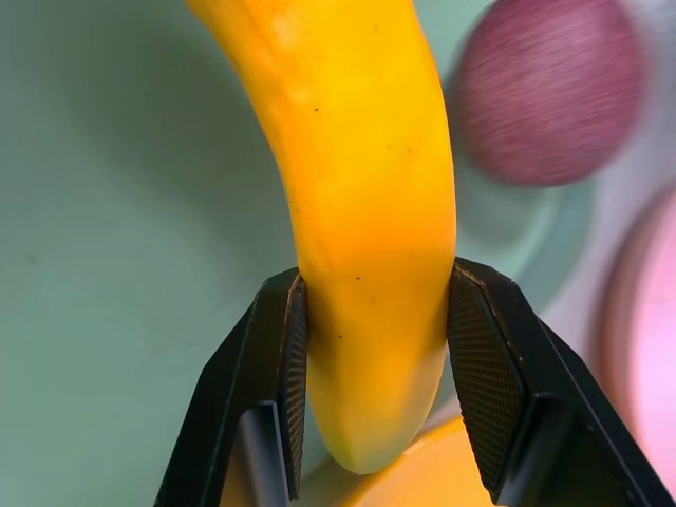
depth to the banana at (370,231): 2.9 inches
pixel (337,184) z-depth: 2.7 inches
range to pixel (332,109): 2.6 inches
distance camera to pixel (330,348): 3.3 inches
